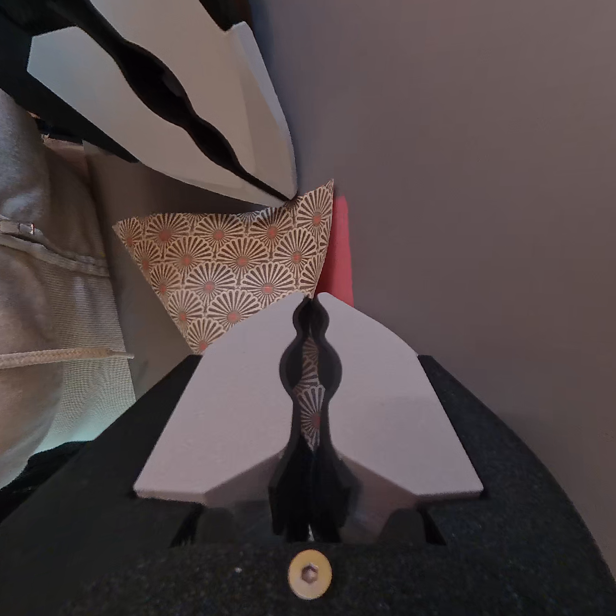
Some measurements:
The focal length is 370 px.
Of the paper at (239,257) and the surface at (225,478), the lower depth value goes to the surface at (225,478).
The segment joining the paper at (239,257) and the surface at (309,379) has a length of 0.059 m.
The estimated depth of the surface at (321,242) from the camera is 0.140 m.
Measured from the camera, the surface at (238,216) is 0.162 m away.
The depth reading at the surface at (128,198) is 0.258 m.
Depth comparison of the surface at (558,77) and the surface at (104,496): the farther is the surface at (558,77).
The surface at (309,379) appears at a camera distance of 0.145 m.
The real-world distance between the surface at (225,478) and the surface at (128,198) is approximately 0.244 m.
